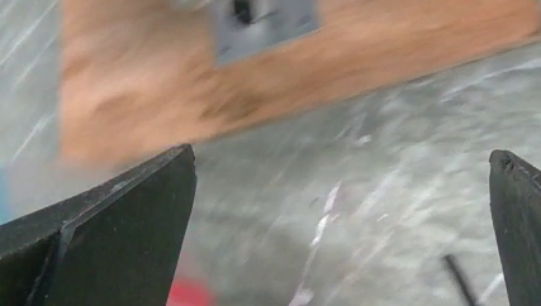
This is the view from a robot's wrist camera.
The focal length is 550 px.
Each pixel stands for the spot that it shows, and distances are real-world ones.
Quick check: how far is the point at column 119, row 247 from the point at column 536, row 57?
Roughly 0.356 m.
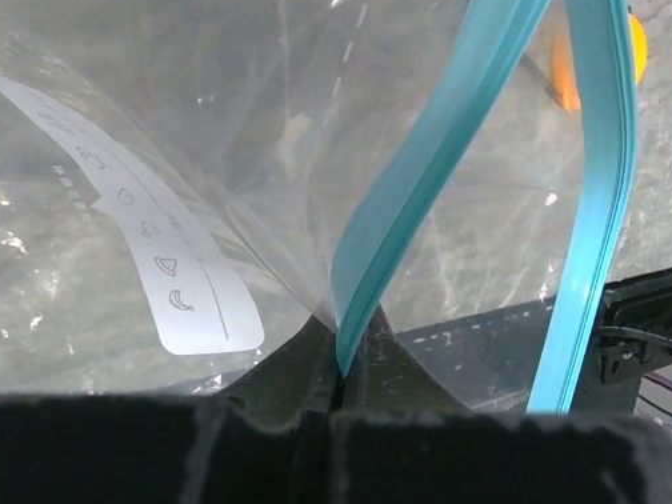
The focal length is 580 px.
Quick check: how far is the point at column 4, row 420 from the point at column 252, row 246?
Roughly 0.268 m.
